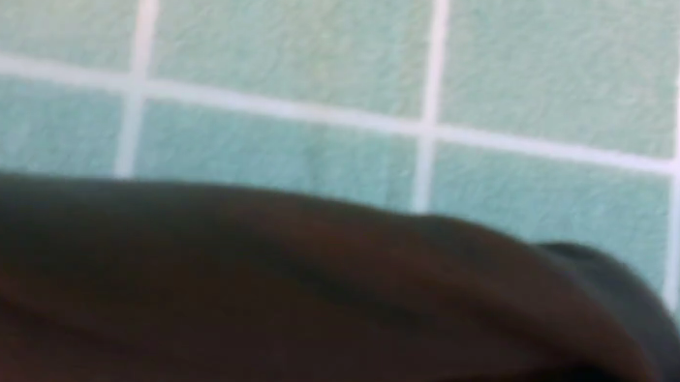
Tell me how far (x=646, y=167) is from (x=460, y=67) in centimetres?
4.2

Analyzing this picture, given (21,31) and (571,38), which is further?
(571,38)

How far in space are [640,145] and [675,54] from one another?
2.0cm

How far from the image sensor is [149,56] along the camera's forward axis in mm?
146

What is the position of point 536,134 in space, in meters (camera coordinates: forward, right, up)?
(0.163, 0.037, 0.011)

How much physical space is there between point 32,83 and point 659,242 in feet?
0.385

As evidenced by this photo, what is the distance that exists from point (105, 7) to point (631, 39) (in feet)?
0.322

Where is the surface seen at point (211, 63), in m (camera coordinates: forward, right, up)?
(0.149, -0.022, 0.022)

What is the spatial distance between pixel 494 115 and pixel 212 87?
52mm

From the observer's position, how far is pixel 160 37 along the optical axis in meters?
0.147

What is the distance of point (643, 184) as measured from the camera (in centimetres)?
16.9

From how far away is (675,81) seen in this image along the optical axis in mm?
172

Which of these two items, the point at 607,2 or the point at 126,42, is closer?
the point at 126,42

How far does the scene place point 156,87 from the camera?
0.480 ft

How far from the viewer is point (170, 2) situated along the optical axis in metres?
0.147

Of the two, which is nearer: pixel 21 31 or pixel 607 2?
pixel 21 31

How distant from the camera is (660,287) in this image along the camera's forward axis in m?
0.169

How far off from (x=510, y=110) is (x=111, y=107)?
71mm

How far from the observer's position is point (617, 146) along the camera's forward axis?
16.8 cm

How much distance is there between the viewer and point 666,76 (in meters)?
0.171

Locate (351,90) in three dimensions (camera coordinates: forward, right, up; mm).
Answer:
(155, 2, 18)
